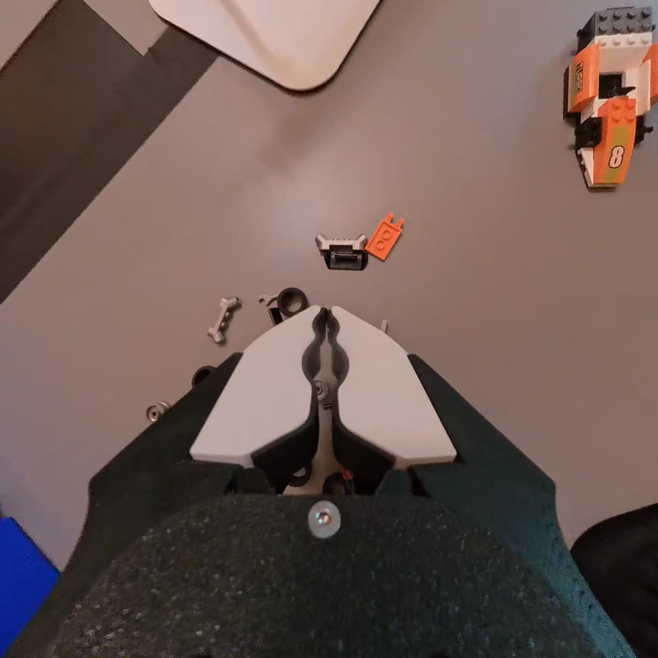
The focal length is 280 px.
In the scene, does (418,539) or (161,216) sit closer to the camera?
(418,539)

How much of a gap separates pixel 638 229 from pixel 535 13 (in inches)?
6.43

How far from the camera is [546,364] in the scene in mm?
186

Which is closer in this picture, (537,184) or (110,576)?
(110,576)

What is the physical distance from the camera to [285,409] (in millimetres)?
74

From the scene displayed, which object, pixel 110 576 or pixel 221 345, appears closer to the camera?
pixel 110 576

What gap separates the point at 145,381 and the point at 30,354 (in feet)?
0.327

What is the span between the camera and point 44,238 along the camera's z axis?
0.221 metres

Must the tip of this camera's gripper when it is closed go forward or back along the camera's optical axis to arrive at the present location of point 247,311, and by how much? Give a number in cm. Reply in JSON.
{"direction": "forward", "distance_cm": 6.3}

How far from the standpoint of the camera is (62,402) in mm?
218

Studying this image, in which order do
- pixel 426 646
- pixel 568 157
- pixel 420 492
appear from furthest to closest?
pixel 568 157 → pixel 420 492 → pixel 426 646

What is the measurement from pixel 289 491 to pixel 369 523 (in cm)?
17.7

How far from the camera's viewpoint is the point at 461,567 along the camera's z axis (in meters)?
0.044

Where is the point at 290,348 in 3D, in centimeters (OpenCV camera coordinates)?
(-1.4, 0.7, 9.7)

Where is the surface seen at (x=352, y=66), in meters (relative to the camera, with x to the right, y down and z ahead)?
(0.017, -0.191, 0.201)

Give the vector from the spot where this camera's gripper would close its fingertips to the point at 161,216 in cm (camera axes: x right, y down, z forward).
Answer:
(-12.8, -7.8, 7.0)

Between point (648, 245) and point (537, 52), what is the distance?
0.151 m

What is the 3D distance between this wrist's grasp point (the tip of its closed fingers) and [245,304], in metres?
0.088

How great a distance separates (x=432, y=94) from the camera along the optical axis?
196mm

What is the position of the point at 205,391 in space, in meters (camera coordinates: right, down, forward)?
(-0.036, 0.018, 0.079)

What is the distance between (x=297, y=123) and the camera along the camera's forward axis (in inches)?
8.06

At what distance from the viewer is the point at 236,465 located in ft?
0.201

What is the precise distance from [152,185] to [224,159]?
60 mm

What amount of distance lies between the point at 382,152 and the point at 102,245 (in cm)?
22.6

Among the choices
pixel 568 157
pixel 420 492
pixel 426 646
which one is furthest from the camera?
pixel 568 157

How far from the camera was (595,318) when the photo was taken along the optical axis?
0.602 feet

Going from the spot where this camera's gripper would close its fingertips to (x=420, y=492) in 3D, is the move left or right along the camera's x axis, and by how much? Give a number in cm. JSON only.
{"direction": "right", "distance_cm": 2.1}
